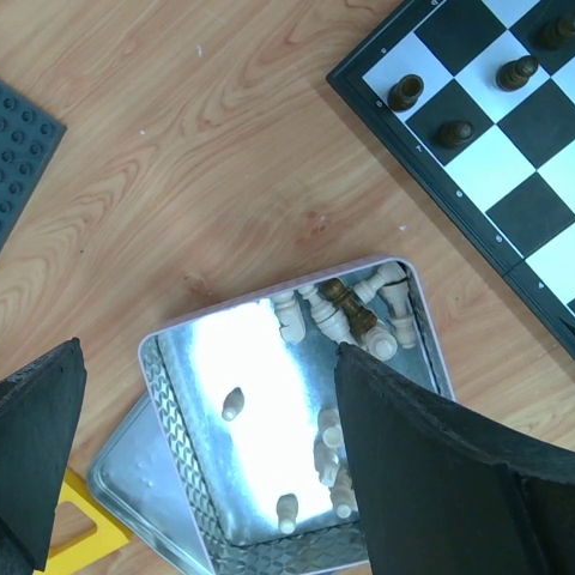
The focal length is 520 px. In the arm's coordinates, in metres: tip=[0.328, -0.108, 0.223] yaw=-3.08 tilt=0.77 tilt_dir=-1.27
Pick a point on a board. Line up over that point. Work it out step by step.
Board: pixel (573, 191)
Where the gripper would land: (279, 275)
Offset right in the image: about 0.167 m
Offset up in the image: about 0.057 m
Image right, in the arm's axes = (cos(yaw), sin(yaw)) = (cos(-3.08), sin(-3.08)) = (-0.998, -0.062)
Image up, in the arm's axes = (-sin(yaw), cos(yaw)) = (0.062, -0.998)
Move = offset right * image right + offset up * image up = 0.167 * (-0.998, -0.062) + 0.057 * (0.062, -0.998) = (-0.163, -0.067) m
Target = tip + move = (0.328, -0.108) + (-0.163, -0.067) = (0.165, -0.175) m
Distance to move = sqrt((-0.163)^2 + (-0.067)^2) = 0.176 m
Lined up to begin with (within 0.02 m)? 0.176 >= 0.02, so no
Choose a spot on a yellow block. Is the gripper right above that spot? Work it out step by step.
Yellow block: pixel (94, 542)
Where the gripper would land: (279, 275)
Offset right in the image: about -0.135 m
Offset up in the image: about -0.215 m
Image right, in the arm's axes = (cos(yaw), sin(yaw)) = (cos(-3.08), sin(-3.08)) = (-0.998, -0.062)
Image up, in the arm's axes = (-sin(yaw), cos(yaw)) = (0.062, -0.998)
Move = offset right * image right + offset up * image up = -0.135 * (-0.998, -0.062) + (-0.215) * (0.062, -0.998) = (0.121, 0.223) m
Target = tip + move = (0.328, -0.108) + (0.121, 0.223) = (0.449, 0.115) m
Distance to move = sqrt(0.121^2 + 0.223^2) = 0.254 m
Lined up (within 0.02 m)? 0.254 >= 0.02, so no
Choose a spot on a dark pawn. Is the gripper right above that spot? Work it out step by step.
Dark pawn: pixel (520, 68)
Where the gripper would land: (279, 275)
Offset right in the image: about 0.128 m
Offset up in the image: about 0.118 m
Image right, in the arm's axes = (cos(yaw), sin(yaw)) = (cos(-3.08), sin(-3.08)) = (-0.998, -0.062)
Image up, in the arm's axes = (-sin(yaw), cos(yaw)) = (0.062, -0.998)
Move = offset right * image right + offset up * image up = 0.128 * (-0.998, -0.062) + 0.118 * (0.062, -0.998) = (-0.120, -0.126) m
Target = tip + move = (0.328, -0.108) + (-0.120, -0.126) = (0.208, -0.234) m
Distance to move = sqrt((-0.120)^2 + (-0.126)^2) = 0.174 m
Lined up (within 0.02 m)? 0.174 >= 0.02, so no
